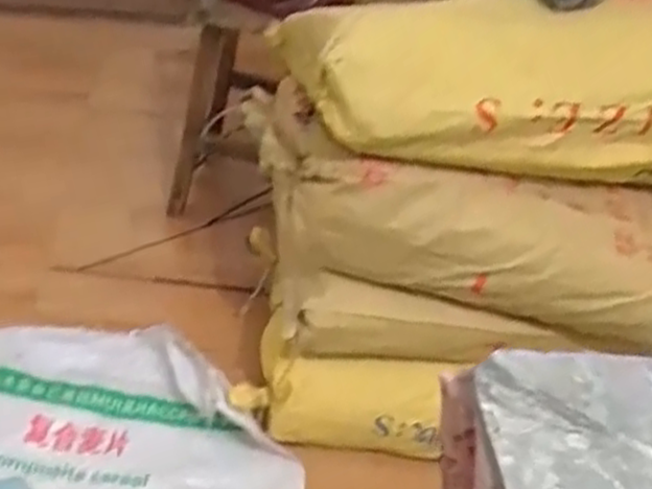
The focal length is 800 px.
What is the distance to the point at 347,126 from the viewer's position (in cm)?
104.9

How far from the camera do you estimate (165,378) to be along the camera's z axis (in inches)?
55.56

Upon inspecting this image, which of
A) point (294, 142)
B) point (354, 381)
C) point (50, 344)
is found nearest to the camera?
point (294, 142)

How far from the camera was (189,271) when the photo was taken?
1.703 m

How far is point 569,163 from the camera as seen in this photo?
1.189 meters

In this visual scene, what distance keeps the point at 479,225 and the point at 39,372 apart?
0.812 meters

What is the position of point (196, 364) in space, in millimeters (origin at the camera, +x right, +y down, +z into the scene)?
(-227, 211, 1402)

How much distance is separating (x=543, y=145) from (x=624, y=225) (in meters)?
0.209

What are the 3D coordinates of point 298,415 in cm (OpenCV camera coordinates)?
(-4.6, 28.3, 133.5)

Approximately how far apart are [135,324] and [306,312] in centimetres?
53.9

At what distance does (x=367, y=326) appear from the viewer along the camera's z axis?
4.036ft

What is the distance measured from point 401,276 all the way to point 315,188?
18.5 centimetres

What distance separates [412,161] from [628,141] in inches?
12.65

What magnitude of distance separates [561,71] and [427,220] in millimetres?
270

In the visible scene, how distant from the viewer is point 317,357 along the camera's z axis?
1.265m

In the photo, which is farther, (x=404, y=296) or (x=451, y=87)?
(x=404, y=296)

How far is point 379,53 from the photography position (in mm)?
1044

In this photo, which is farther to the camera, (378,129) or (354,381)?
(354,381)

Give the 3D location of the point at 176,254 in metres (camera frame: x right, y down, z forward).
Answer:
(-0.330, 0.022, 1.750)

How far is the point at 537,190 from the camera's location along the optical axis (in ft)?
3.935

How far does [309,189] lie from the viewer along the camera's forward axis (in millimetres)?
1168

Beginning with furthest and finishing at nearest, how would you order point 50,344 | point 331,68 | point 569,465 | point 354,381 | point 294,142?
point 50,344 > point 354,381 > point 294,142 > point 331,68 > point 569,465

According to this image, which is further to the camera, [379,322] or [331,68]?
[379,322]
